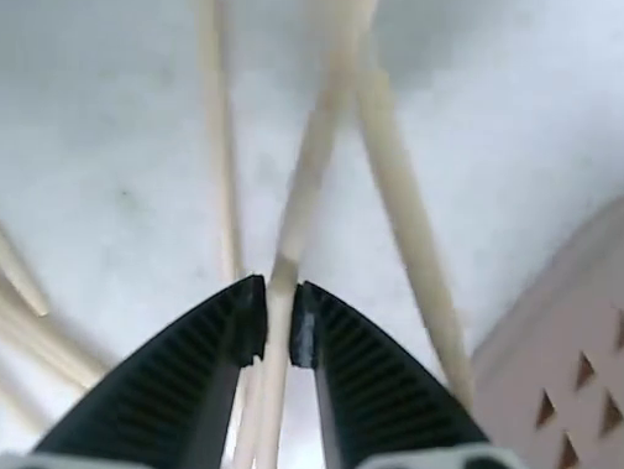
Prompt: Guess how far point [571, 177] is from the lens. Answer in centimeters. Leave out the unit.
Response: 15.7

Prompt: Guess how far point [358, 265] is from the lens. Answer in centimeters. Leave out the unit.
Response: 17.1

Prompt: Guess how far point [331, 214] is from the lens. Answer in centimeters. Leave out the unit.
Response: 16.3

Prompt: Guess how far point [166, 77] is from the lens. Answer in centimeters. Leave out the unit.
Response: 14.3

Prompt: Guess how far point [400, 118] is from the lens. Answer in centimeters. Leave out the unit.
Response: 14.9

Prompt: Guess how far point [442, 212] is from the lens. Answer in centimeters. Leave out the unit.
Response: 16.3

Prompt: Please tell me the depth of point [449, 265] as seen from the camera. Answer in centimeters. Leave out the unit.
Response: 17.1

